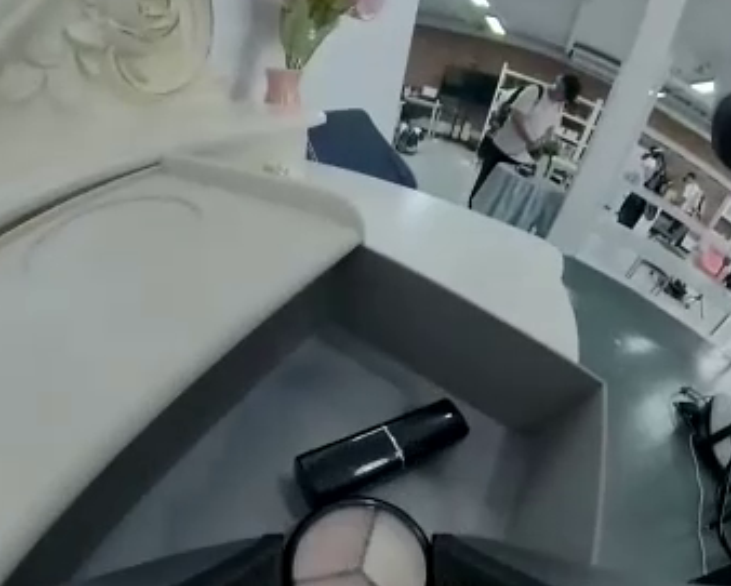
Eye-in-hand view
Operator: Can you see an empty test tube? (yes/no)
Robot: No
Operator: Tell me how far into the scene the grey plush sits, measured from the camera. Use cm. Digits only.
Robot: Grey plush not visible
